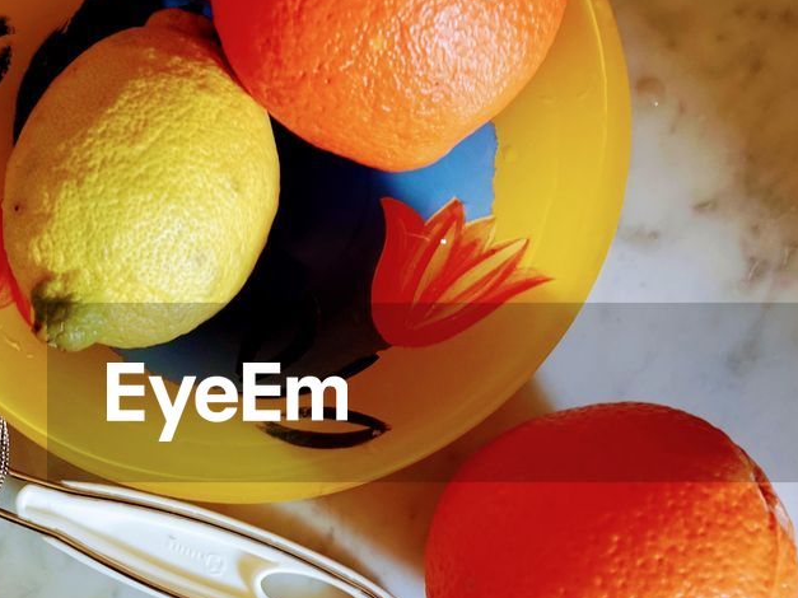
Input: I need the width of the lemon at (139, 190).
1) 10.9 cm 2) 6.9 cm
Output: 2
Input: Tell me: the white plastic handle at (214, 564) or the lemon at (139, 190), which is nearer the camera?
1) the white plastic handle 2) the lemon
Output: 2
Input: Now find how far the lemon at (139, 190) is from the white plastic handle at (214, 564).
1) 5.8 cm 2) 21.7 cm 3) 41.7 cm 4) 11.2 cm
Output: 4
